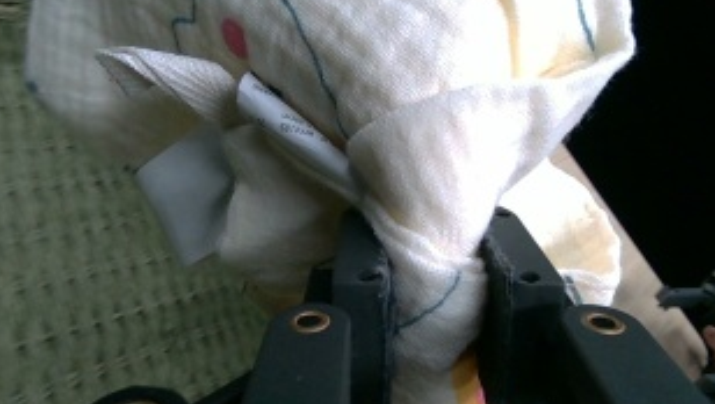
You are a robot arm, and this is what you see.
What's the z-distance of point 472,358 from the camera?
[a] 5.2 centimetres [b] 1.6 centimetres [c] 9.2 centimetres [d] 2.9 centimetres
[c]
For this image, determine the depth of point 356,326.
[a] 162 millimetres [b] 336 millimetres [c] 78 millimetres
[c]
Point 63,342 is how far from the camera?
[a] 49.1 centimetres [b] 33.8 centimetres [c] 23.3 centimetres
[c]
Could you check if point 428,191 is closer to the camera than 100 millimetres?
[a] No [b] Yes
[b]
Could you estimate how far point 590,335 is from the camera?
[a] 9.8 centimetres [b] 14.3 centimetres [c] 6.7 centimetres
[c]
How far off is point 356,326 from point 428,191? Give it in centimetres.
2.6 centimetres
